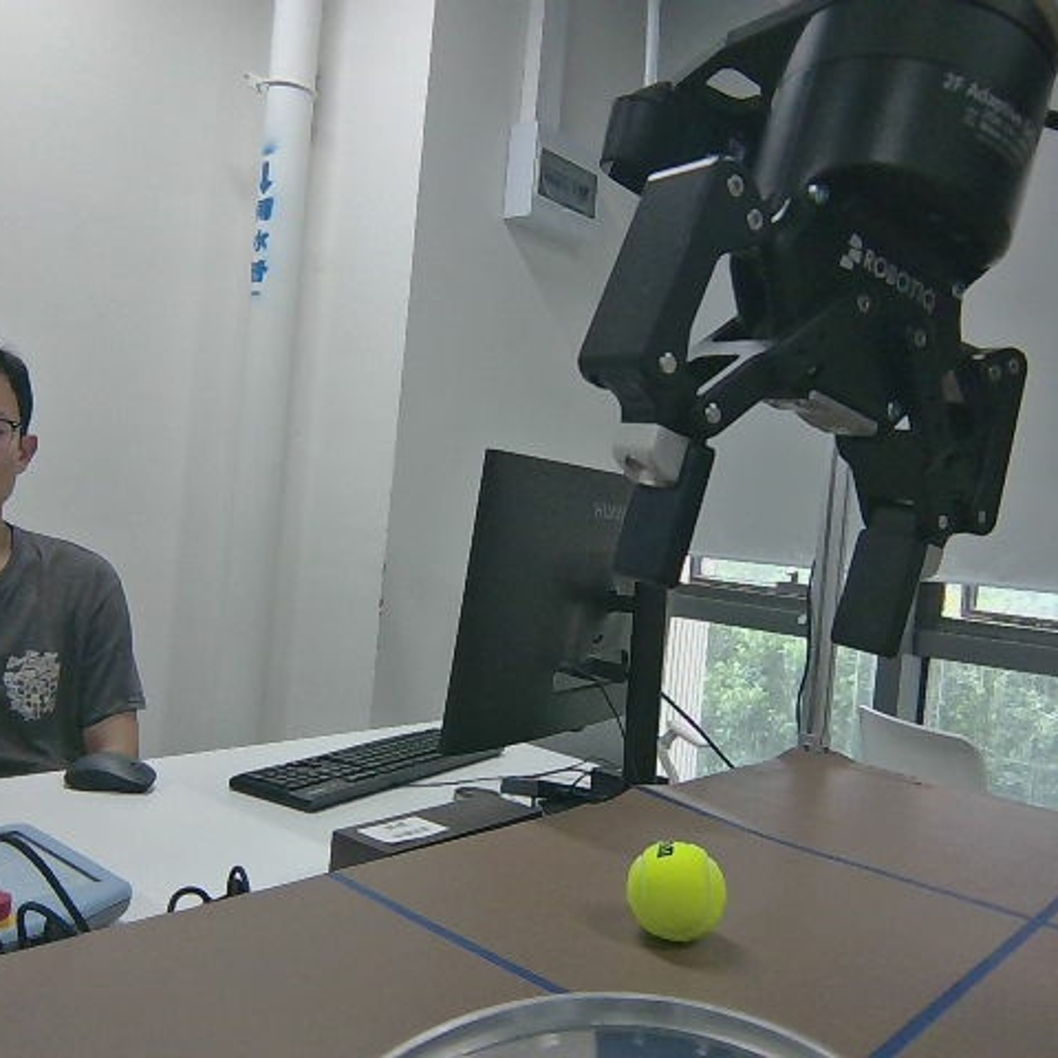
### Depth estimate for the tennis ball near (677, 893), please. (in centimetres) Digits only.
68.9

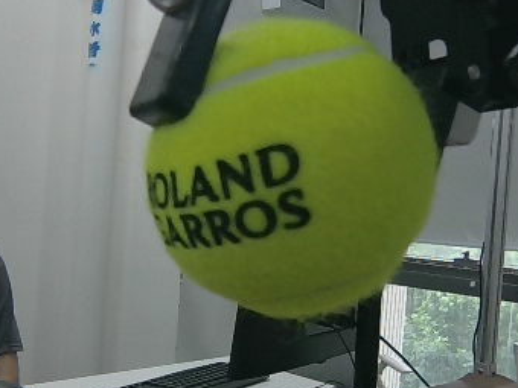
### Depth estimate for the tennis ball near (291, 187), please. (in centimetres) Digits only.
13.7

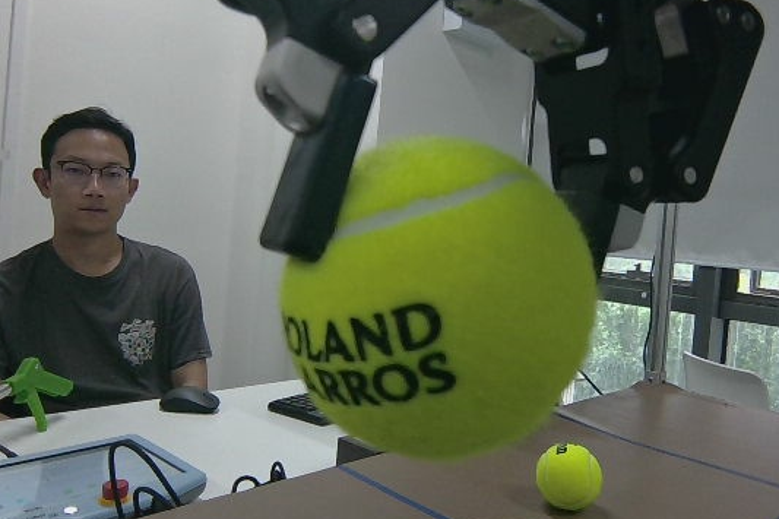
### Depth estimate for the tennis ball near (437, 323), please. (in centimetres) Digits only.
12.1

